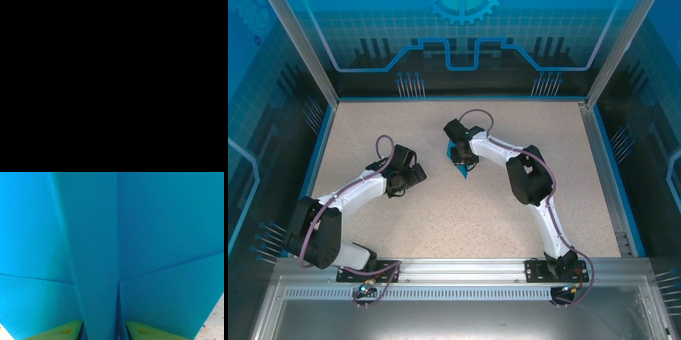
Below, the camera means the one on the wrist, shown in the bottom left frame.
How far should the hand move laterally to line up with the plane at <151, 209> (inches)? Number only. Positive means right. 0.8
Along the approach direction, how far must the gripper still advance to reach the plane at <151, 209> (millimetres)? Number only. 17
